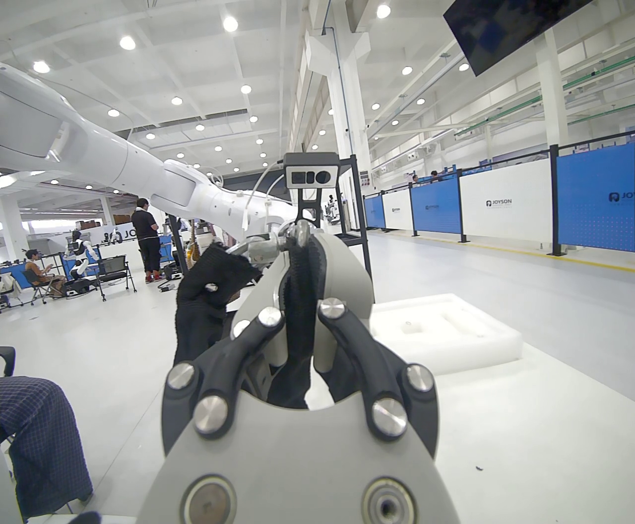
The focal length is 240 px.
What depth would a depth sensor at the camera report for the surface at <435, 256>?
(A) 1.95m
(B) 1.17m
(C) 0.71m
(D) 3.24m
D
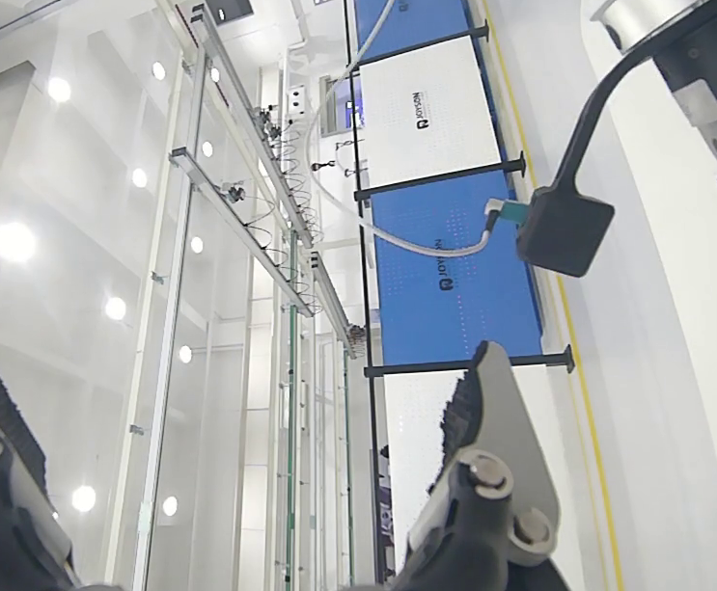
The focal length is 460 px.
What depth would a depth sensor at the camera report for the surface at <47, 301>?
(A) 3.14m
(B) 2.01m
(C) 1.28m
A
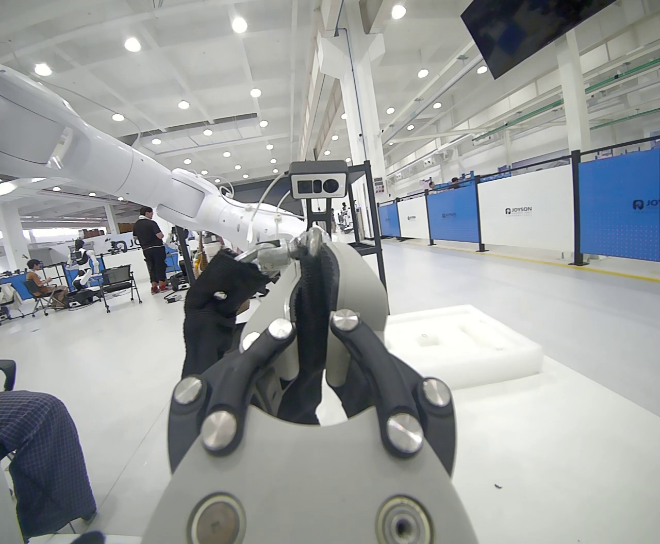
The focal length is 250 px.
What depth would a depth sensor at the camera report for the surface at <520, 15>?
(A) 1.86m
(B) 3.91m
A
